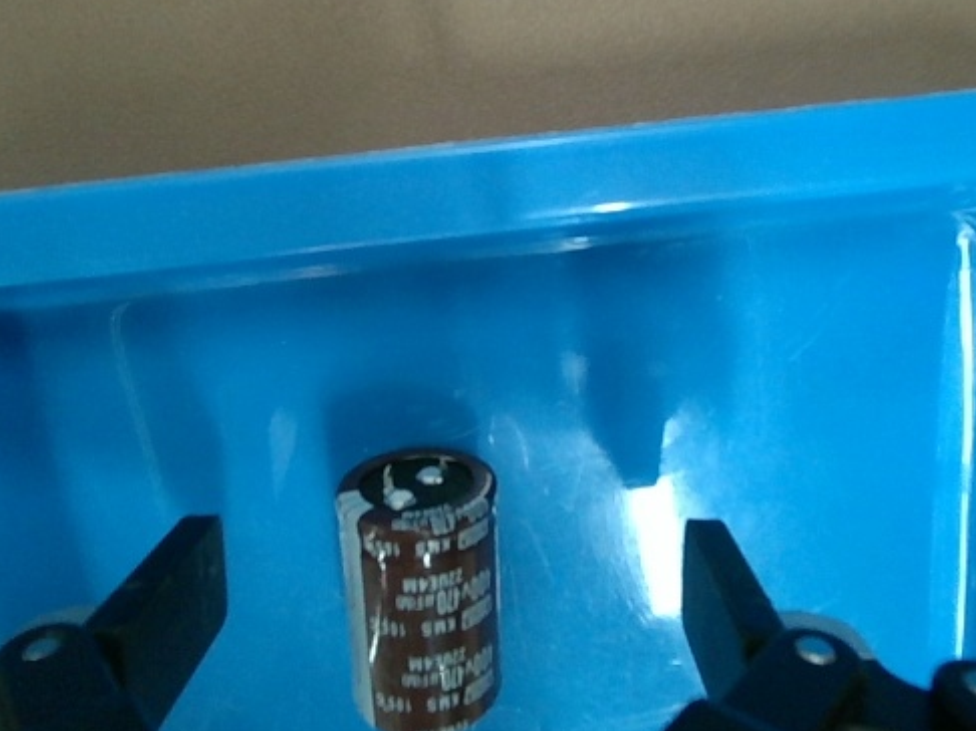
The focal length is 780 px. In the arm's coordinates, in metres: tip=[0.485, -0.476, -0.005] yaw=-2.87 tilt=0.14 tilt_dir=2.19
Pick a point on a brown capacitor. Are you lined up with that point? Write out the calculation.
Brown capacitor: at (424, 585)
Where the gripper would land: (453, 564)
Gap right in the picture ≈ -0.004 m
Gap up in the picture ≈ 0.014 m, after correcting for the viewing angle (in raw pixels, the point is below the landing spot)
Picture right, in the arm's axes = (cos(yaw), sin(yaw)) = (cos(-2.87), sin(-2.87)) = (-0.963, -0.268)
Picture up, in the arm's axes = (-sin(yaw), cos(yaw)) = (0.268, -0.963)
Move = gap right × picture right + gap up × picture up = -0.004 × (-0.963, -0.268) + 0.014 × (0.268, -0.963) = (0.008, -0.012) m
Goal = tip + move = (0.485, -0.476) + (0.008, -0.012) = (0.493, -0.488) m
Distance to move = √(0.008² + (-0.012)²) = 0.014 m
Lined up (within 0.02 m)? 0.014 < 0.02, so yes
